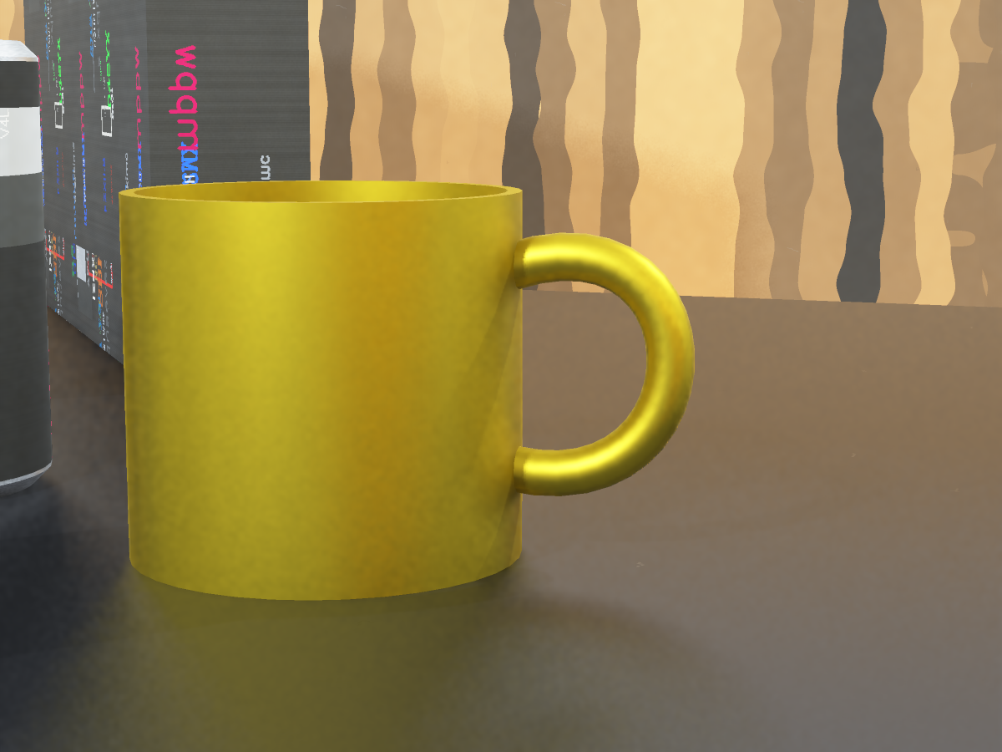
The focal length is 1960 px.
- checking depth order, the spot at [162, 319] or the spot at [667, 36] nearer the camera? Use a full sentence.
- Of the spot at [162, 319] and the spot at [667, 36], the one in front from the camera's view is the spot at [162, 319].
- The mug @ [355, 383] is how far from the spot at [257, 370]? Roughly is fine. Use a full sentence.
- A straight line from the spot at [257, 370] to the mug @ [355, 383] would be 19 millimeters long.
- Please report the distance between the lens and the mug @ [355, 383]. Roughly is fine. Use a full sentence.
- From where the picture was taken, the mug @ [355, 383] is about 378 millimeters away.
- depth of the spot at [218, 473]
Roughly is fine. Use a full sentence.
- Looking through the camera, the spot at [218, 473] is about 384 millimeters away.
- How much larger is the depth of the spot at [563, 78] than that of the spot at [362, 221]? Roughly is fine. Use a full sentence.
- Depth-wise, the spot at [563, 78] exceeds the spot at [362, 221] by 903 millimeters.
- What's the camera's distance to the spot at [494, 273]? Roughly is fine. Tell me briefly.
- The spot at [494, 273] sits 395 millimeters from the camera.
